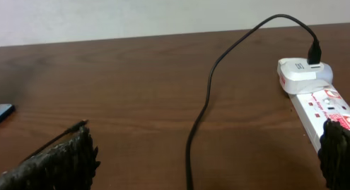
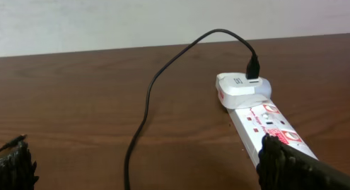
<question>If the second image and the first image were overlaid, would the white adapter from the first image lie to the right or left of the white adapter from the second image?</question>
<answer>right</answer>
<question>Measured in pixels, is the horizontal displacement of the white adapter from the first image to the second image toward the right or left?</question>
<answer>left</answer>
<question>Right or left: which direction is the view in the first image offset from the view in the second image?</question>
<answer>left</answer>
